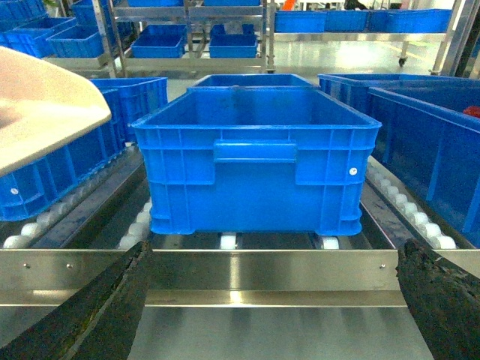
the rollers forward offset from the fingertips along the gripper's axis (inches): 10.3
finger-to-crates gap (inches): 11.0
the rollers side-to-side offset from the jaws (inches): left by 1.5
